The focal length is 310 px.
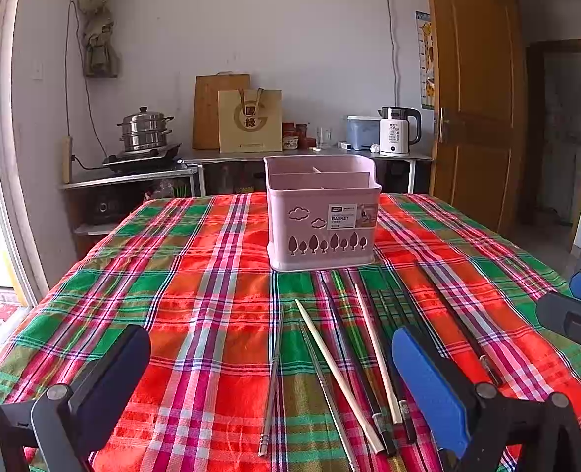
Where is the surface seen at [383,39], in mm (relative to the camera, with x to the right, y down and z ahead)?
(594, -1208, 1534)

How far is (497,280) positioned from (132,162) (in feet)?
4.57

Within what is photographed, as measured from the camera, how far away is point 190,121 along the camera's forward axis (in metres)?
1.61

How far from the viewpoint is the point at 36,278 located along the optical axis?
1057 millimetres

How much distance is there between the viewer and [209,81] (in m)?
1.52

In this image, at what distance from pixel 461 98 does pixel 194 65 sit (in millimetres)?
1487

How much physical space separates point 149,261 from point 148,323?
0.477 ft

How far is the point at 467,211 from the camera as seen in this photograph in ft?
5.13

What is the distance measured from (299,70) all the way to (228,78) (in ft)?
1.35

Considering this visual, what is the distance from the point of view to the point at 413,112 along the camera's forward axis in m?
1.29

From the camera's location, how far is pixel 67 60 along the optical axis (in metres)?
1.05

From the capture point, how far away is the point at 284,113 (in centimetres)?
165.9

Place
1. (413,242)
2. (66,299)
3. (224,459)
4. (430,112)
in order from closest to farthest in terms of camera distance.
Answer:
(224,459) → (66,299) → (413,242) → (430,112)

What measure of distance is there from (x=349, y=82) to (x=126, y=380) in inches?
73.42

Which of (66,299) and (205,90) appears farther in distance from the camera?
(205,90)

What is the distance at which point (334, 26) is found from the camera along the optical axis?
4.883ft

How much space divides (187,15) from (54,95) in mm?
896

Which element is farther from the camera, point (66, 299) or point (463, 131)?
point (463, 131)

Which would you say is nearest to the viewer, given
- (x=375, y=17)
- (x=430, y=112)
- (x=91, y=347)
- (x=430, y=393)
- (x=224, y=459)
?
(x=430, y=393)

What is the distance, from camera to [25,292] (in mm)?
1034

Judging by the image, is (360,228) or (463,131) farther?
(463,131)

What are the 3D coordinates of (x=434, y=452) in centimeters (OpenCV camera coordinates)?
(10.4, 15.1, 15.5)

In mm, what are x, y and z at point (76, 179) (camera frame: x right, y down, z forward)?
(-1074, -290, 1241)
